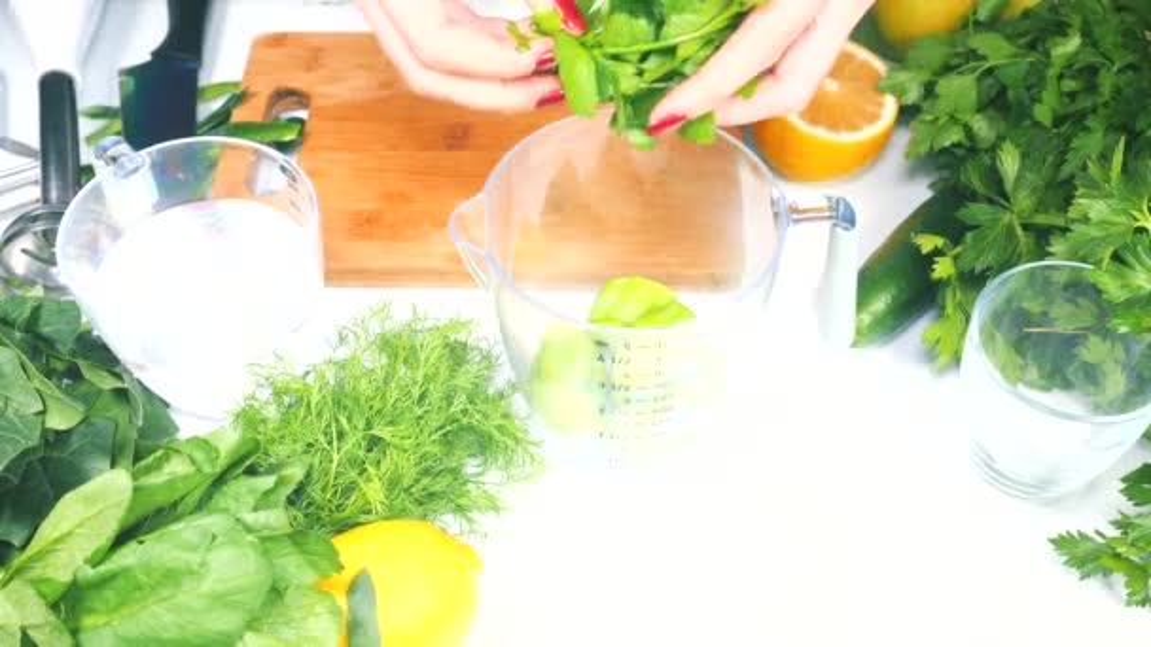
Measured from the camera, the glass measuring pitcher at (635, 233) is 0.843 metres away.
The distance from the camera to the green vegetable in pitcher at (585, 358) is 0.736 metres.
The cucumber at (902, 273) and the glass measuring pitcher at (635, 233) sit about 0.130 metres from each other.
